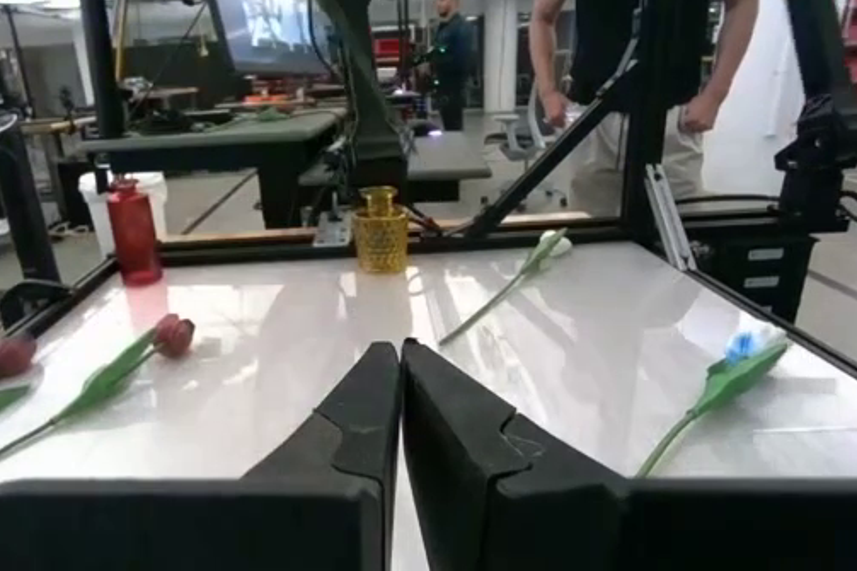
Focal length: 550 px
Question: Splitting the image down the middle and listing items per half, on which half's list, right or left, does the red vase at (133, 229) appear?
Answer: left

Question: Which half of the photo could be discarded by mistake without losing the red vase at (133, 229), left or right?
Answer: right

